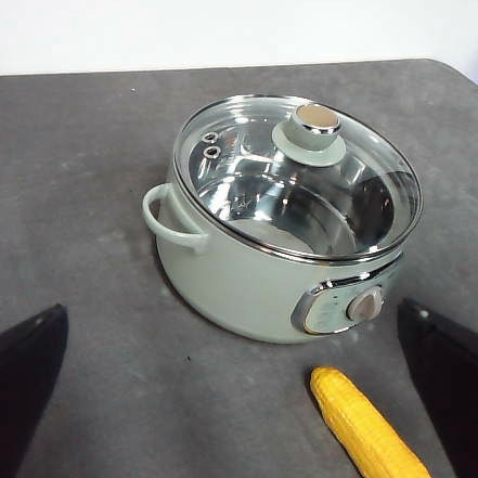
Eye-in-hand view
For the round knob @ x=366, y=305 to end up at the pot @ x=288, y=212, does it shift right or left?
Left
In the image, does the pot @ x=288, y=212 appear up or down from the stubby yellow corn cob?
Up
Imagine the robot picked up the pot @ x=288, y=212 and placed it at the stubby yellow corn cob. Would it have moved the object closer to the camera or farther from the camera?
Closer
